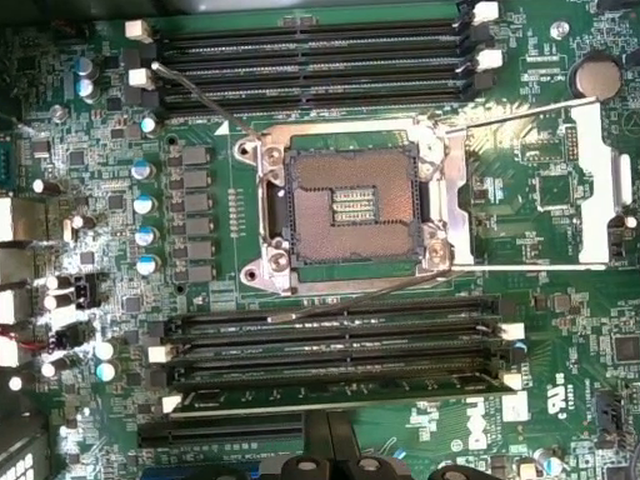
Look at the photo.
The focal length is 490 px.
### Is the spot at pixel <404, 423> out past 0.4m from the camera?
No

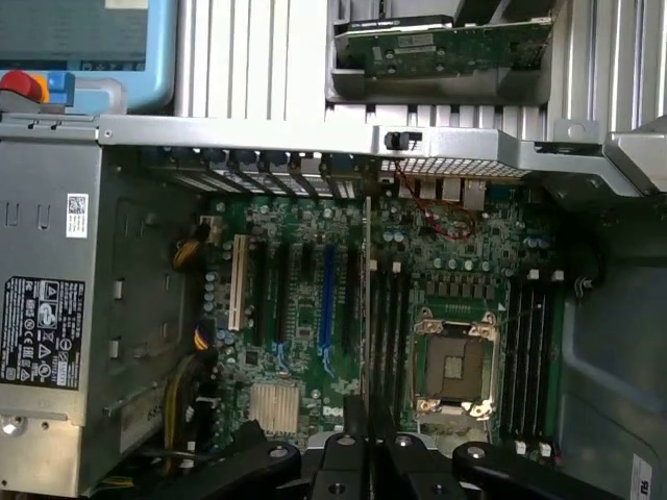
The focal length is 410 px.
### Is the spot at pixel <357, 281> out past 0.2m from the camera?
Yes

